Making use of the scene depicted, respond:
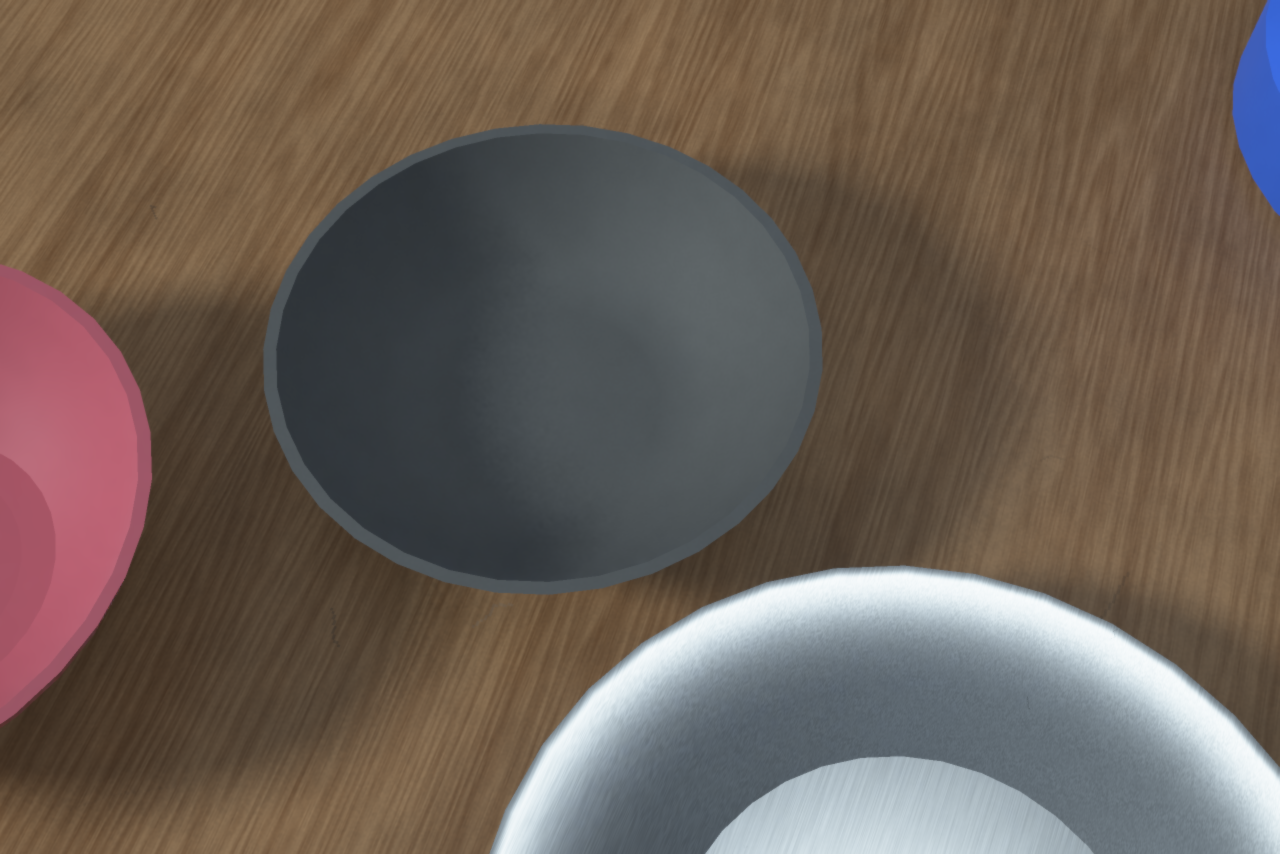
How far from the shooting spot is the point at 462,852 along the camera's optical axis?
1.138ft

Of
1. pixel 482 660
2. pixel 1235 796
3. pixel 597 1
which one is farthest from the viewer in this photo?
pixel 597 1

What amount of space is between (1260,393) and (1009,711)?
0.384ft

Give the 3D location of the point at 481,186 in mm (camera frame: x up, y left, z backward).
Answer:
(62, 41, -410)

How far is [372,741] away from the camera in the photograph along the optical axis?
0.359 metres

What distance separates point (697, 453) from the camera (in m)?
0.389

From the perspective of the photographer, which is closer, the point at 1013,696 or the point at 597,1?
the point at 1013,696

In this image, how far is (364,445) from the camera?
1.259 ft

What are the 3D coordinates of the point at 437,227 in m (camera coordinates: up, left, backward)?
(0.051, 0.052, -0.409)

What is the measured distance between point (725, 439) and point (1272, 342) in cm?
14.8

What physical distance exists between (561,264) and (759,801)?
0.149 meters

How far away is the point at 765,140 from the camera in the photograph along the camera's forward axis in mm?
447

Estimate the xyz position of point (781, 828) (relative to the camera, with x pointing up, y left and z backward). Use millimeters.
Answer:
(-87, -31, -346)

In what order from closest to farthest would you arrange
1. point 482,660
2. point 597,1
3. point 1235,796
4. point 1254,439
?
1. point 1235,796
2. point 482,660
3. point 1254,439
4. point 597,1

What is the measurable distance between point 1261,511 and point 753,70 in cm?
18.5

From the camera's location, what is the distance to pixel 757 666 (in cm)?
35.4

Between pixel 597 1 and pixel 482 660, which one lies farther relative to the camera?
pixel 597 1

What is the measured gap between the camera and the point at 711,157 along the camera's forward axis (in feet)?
1.457

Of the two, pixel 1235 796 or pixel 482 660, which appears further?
pixel 482 660

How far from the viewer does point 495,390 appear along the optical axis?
40.1 centimetres

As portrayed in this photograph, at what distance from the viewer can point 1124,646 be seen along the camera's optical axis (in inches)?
13.82

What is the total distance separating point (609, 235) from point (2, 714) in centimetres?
18.6

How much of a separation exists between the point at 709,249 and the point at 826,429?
2.13 inches
